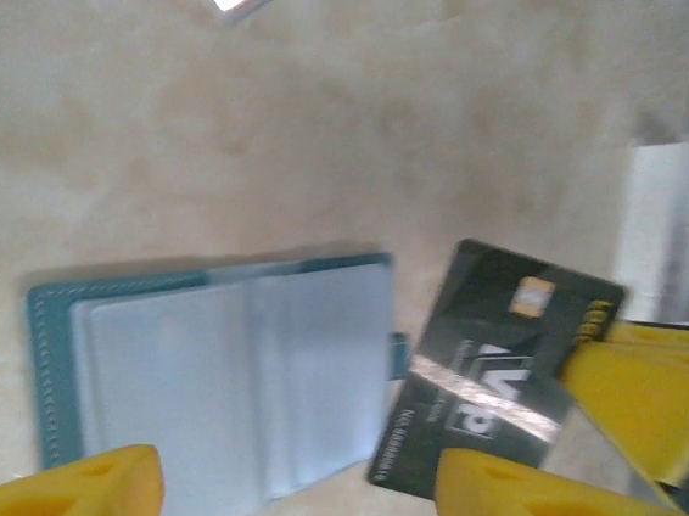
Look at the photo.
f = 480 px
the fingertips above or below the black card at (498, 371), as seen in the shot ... below
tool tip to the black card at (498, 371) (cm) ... 8.1
